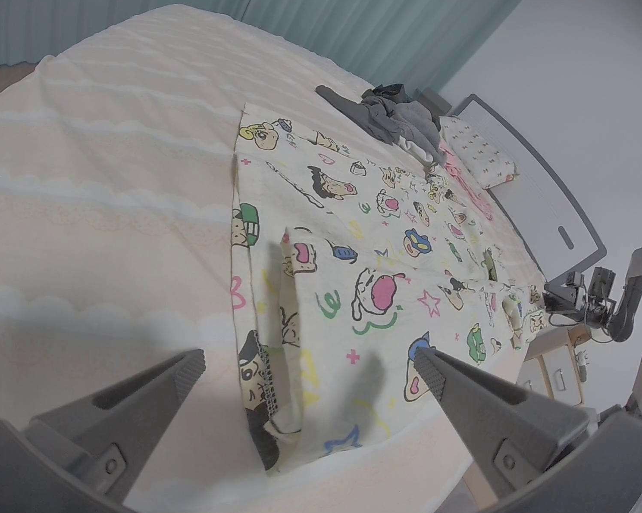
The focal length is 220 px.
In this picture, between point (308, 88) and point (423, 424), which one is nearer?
point (423, 424)

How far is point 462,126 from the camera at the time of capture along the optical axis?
1305 millimetres

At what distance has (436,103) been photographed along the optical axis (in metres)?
1.490

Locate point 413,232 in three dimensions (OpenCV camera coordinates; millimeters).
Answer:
(119, -29, 277)

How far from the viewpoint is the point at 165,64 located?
0.201m

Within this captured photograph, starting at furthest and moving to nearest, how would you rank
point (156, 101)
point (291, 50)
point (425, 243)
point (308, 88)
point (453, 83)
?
point (453, 83)
point (291, 50)
point (308, 88)
point (425, 243)
point (156, 101)

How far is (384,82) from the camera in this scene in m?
1.403

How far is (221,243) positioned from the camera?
0.434 ft

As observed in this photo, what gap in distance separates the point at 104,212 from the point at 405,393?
208 mm

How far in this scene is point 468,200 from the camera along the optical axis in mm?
643

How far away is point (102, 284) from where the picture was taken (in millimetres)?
81

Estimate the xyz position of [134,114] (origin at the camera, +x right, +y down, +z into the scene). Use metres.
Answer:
(-0.167, -0.126, 0.138)

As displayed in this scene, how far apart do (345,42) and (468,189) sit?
120.9 cm

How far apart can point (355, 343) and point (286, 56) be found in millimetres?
756

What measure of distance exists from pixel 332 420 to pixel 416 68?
212.2 centimetres

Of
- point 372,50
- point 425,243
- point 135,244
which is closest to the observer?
point 135,244

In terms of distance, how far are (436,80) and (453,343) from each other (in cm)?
221.0

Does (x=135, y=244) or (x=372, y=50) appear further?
(x=372, y=50)

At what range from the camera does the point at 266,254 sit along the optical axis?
5.51 inches

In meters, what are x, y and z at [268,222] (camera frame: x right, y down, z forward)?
(-0.037, -0.023, 0.153)

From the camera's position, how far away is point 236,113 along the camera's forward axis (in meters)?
0.215

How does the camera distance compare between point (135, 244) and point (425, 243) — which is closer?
point (135, 244)

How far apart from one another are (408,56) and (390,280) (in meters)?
1.927
